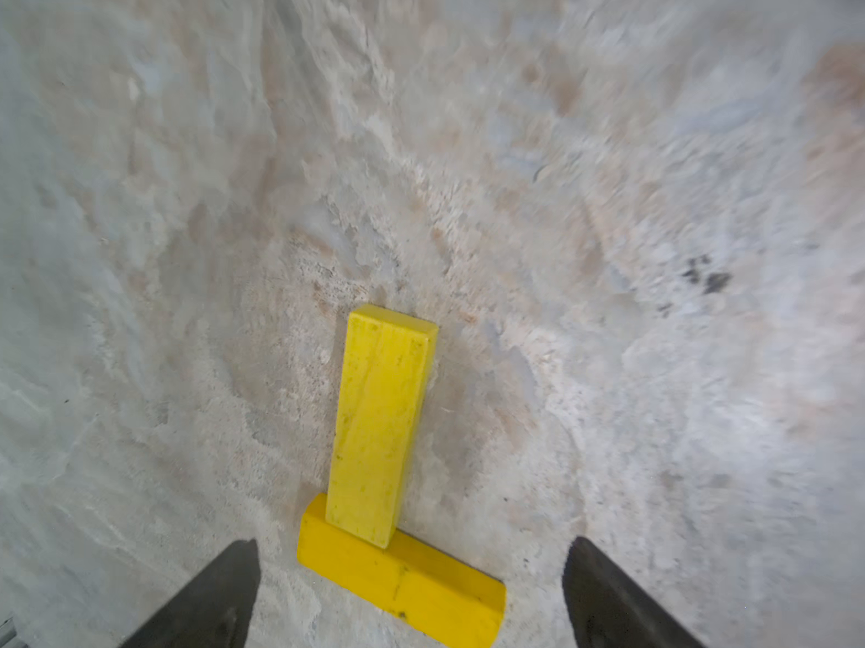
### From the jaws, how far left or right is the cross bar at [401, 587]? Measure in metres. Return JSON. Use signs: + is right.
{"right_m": -0.004}

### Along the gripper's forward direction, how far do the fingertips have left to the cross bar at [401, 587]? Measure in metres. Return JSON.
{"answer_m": 0.026}

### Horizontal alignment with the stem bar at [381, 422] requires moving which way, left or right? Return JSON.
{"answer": "left"}

